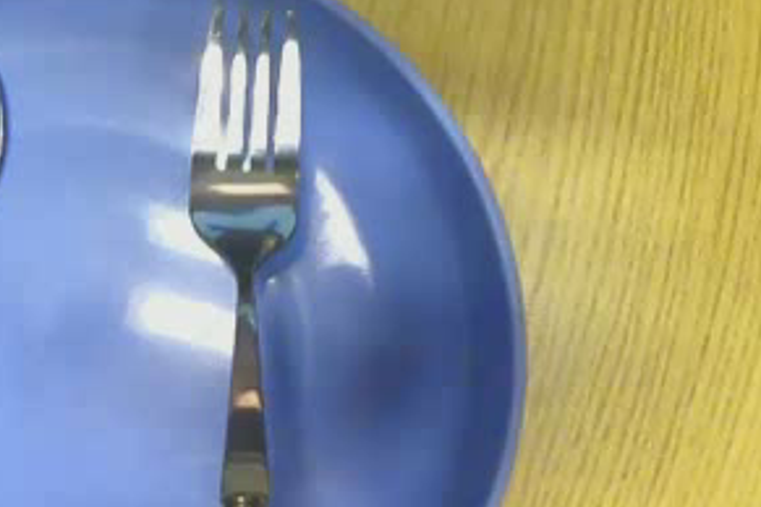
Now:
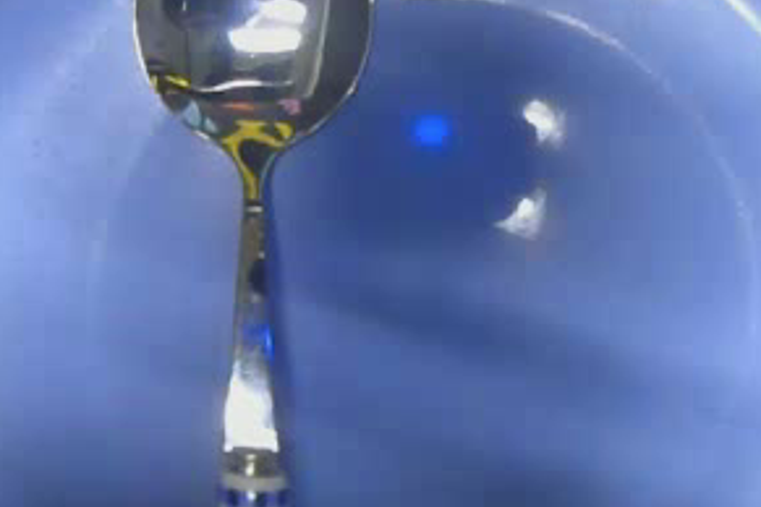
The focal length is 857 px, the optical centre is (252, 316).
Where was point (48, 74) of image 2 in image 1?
out of view
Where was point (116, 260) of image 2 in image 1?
out of view
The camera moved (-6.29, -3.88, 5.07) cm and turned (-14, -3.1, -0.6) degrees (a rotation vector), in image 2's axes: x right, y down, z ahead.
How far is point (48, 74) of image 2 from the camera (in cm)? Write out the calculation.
In image 1: out of view, so can't triangulate
Estimated depth ~ 12.9 cm
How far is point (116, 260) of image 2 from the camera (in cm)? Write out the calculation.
In image 1: out of view, so can't triangulate
Estimated depth ~ 13.9 cm
